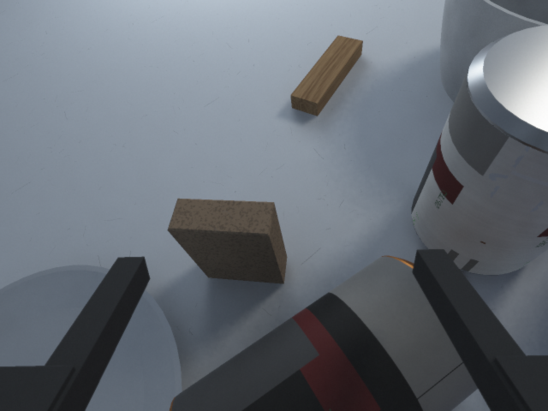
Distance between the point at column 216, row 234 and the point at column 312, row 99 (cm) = 16
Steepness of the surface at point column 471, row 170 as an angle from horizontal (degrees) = 90
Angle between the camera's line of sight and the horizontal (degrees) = 57
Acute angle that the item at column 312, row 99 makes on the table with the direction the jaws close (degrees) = 58
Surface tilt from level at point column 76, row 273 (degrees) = 28
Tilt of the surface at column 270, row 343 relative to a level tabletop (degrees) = 50
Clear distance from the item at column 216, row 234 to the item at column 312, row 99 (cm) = 13
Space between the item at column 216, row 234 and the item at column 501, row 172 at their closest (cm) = 8
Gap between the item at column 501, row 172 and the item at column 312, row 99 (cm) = 10
